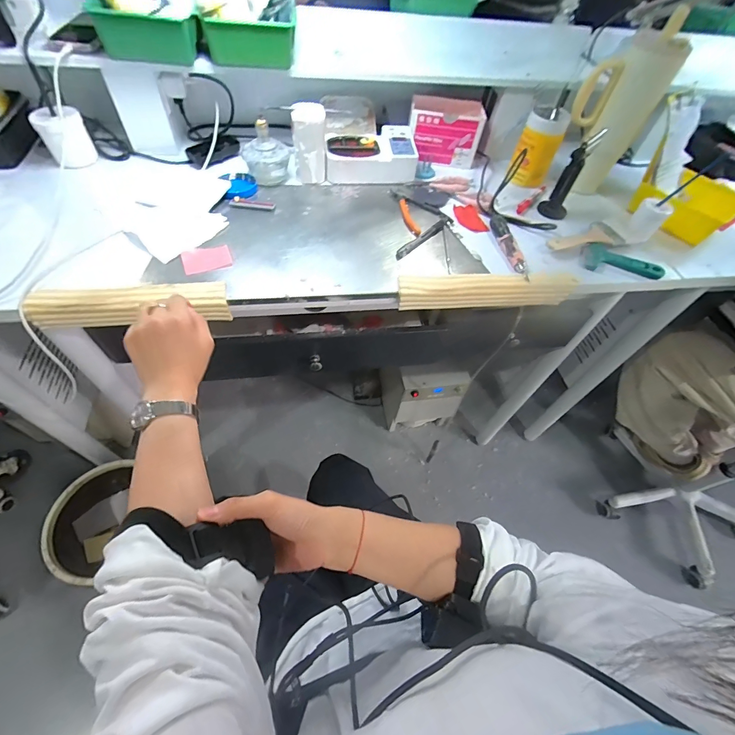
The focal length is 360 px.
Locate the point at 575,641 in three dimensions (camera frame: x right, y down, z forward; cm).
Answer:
(15.4, 20.4, 26.7)

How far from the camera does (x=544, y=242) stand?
2.207ft

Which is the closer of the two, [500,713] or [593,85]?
[500,713]

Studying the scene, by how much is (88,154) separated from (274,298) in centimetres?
51.9

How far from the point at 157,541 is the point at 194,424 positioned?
12.0cm

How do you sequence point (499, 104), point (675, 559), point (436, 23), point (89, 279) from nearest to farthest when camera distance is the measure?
point (89, 279), point (499, 104), point (436, 23), point (675, 559)

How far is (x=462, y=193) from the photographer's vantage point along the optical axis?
73.4 cm

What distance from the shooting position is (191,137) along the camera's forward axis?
0.795 meters

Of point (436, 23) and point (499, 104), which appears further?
point (436, 23)

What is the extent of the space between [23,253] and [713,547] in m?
2.053

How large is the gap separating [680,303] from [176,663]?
3.390 feet

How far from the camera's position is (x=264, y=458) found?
4.077ft

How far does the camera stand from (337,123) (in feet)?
2.558

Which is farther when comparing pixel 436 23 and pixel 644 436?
pixel 644 436

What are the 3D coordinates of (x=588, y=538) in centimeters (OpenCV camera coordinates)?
(71.8, 55.9, 117.7)

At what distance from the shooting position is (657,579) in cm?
112.1

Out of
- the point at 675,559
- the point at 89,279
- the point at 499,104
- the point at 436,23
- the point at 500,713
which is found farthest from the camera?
the point at 675,559

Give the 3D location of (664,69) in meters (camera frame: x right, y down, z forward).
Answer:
(0.486, -0.489, 0.598)

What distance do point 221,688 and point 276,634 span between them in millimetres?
253

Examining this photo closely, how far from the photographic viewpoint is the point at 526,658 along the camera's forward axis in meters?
0.259

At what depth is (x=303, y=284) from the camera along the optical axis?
1.896 feet

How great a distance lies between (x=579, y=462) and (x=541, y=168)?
0.999 meters

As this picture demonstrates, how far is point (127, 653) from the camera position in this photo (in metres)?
0.227
